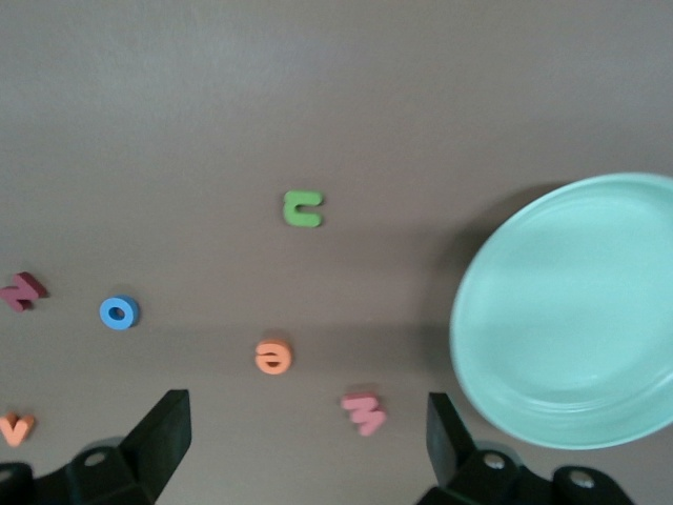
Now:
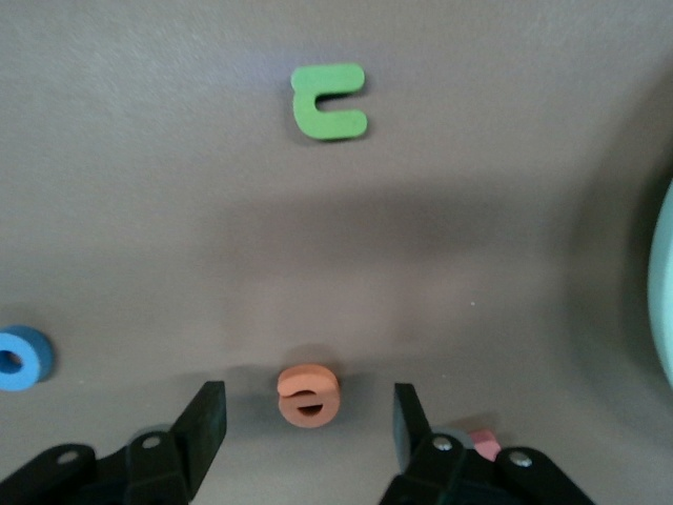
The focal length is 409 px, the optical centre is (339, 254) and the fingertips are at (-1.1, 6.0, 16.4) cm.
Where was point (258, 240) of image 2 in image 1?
[256, 269]
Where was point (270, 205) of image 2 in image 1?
[265, 253]
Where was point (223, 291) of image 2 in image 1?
[235, 293]
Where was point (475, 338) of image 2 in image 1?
[369, 339]
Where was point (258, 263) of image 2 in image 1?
[255, 281]
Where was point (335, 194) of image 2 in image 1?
[300, 252]
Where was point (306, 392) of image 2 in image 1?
[272, 354]
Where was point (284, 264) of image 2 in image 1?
[269, 283]
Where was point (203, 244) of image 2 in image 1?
[227, 268]
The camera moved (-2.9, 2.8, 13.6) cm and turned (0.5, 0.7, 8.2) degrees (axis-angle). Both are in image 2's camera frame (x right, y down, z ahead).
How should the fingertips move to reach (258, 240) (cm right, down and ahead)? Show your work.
Same point in image 1: (256, 269)
Lens distortion: small
Corrected for the turn = (256, 269) rotated by (-0.5, -0.7, -8.2) degrees = (254, 285)
Shift in y = 285 - 240 = 45 px
Pixels from centre = 285 - 254 = 31 px
Depth = (focal length * move down - pixels from centre * move ahead) / shift = (409 * 2.8 - 31 * 13.6) / 45 = (1145.2 - 421.6) / 45 = 723.6 / 45 = 16.1 cm
Right of the camera = (x - centre x) * depth / focal length = (258 - 339) * 16.1 / 409 = -3.2 cm
Down from the camera = (y - centre y) * depth / focal length = (240 - 254) * 16.1 / 409 = -0.6 cm
Offset = (right, down, depth) - fingertips = (-3.2, -0.6, 16.1) - (-1.1, 6.0, 16.4) = (-2.1, -6.6, -0.3) cm
Between the fingers? no
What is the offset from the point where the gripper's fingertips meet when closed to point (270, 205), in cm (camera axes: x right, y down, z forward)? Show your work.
Same point in image 1: (265, 253)
Lens distortion: small
Corrected for the turn = (265, 253) rotated by (-0.5, -0.7, -8.2) degrees = (261, 268)
Shift in y = 268 - 205 = 63 px
Pixels from centre = 268 - 254 = 14 px
Depth = (focal length * move down - pixels from centre * move ahead) / shift = (409 * 2.8 - 14 * 13.6) / 63 = (1145.2 - 190.4) / 63 = 954.8 / 63 = 15.2 cm
Right of the camera = (x - centre x) * depth / focal length = (270 - 339) * 15.2 / 409 = -2.6 cm
Down from the camera = (y - centre y) * depth / focal length = (205 - 254) * 15.2 / 409 = -1.8 cm
Offset = (right, down, depth) - fingertips = (-2.6, -1.8, 15.2) - (-1.1, 6.0, 16.4) = (-1.5, -7.8, -1.2) cm
Between the fingers? no
